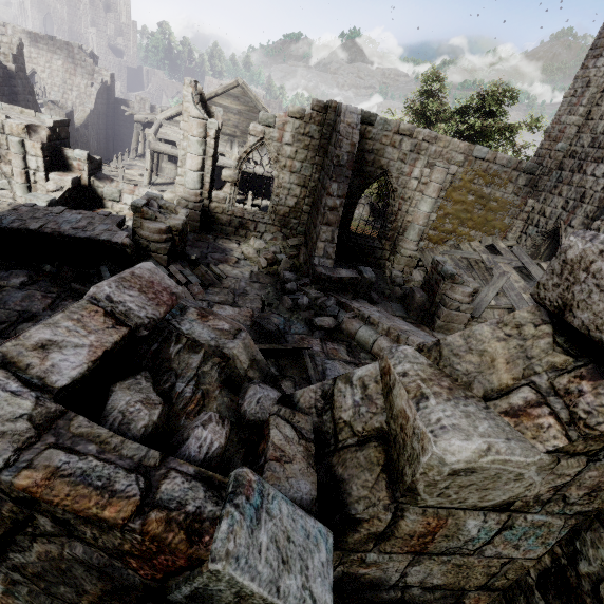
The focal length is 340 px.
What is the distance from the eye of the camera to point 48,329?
1.23m

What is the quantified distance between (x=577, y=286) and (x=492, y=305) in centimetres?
1259

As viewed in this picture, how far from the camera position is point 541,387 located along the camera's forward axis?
5.75ft

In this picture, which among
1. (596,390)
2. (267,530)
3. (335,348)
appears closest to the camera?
(267,530)

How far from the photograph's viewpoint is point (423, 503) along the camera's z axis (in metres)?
1.65

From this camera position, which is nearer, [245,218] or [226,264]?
[226,264]

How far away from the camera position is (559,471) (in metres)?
1.66

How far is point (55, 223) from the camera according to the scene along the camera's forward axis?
9158 millimetres

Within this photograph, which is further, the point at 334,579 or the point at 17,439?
the point at 334,579

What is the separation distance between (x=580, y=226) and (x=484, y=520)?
15710 millimetres

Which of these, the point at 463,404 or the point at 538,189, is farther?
the point at 538,189

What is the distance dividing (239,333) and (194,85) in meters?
13.7

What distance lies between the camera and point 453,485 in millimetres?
1579

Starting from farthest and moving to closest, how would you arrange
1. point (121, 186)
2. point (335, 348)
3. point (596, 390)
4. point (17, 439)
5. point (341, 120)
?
point (121, 186) → point (341, 120) → point (335, 348) → point (596, 390) → point (17, 439)

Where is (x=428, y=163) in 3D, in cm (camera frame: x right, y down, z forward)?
(528, -583, 1451)

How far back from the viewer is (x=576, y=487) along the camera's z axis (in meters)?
1.74

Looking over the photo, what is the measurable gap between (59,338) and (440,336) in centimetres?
1199

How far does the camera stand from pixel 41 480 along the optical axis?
2.85 ft

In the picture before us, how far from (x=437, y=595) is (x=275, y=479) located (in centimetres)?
189

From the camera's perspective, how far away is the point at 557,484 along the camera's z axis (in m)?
1.71

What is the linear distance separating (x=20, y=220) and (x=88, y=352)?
10.8 m

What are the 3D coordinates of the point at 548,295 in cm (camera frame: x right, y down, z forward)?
(137, -4, 191)

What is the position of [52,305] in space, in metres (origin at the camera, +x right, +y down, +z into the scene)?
(-5.98, 0.09, 7.93)
